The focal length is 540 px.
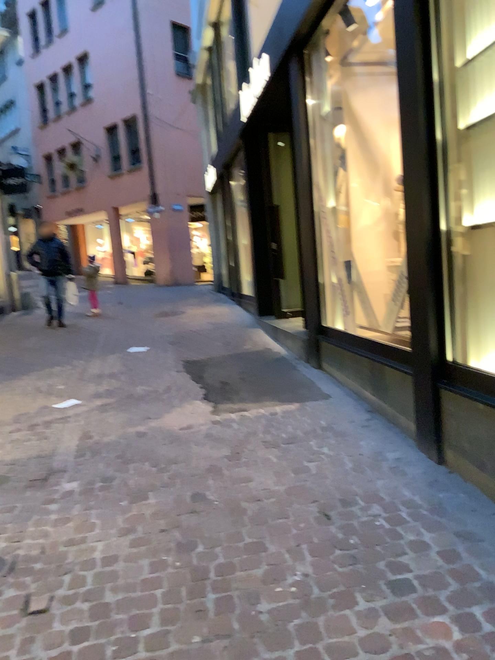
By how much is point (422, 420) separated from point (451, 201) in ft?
3.79

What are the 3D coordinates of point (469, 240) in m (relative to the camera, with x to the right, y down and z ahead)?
(1.13, -0.42, 2.76)

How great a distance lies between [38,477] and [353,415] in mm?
2109

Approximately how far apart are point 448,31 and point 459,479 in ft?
7.51

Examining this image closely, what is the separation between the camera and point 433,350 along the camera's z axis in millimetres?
2797

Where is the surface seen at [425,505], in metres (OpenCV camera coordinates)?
(0.82, 0.84, 2.50)

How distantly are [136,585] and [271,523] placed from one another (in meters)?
0.66

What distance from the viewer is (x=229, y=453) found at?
3332mm

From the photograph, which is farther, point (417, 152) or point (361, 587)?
point (417, 152)

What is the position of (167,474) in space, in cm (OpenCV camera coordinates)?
(-45, 87, 311)

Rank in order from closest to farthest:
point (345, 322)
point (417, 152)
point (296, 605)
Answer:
point (296, 605) → point (417, 152) → point (345, 322)

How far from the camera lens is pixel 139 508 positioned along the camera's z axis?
2742mm

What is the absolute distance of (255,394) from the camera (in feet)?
14.6

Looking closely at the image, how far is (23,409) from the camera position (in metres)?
4.77

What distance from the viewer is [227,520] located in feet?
8.31

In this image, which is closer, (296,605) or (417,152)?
(296,605)

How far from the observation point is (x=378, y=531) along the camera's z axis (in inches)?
91.0

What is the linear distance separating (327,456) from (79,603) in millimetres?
1598

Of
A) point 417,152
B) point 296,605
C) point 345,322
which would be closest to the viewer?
point 296,605

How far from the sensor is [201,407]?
4.30m

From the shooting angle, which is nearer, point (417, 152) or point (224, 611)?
point (224, 611)

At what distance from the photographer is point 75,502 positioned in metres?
2.87

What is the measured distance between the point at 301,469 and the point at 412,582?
111 centimetres
